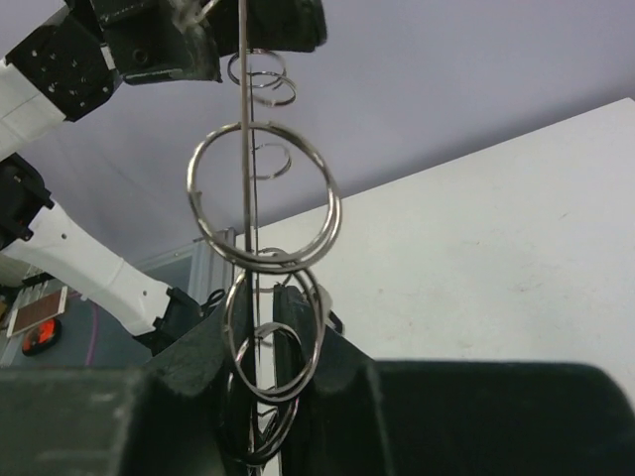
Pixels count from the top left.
[request] Need depth of the spot at pixel (118, 304) from the camera.
[reply] 20.1 inches
[request] Need depth of the spot at pixel (98, 116) from the camera.
[reply] 25.9 inches
[request] Need depth of the spot at pixel (556, 191) from the camera.
[reply] 25.9 inches
[request] Need depth of the spot at pixel (438, 65) from the camera.
[reply] 26.5 inches
[request] Need depth of the spot at pixel (464, 288) from the camera.
[reply] 23.7 inches
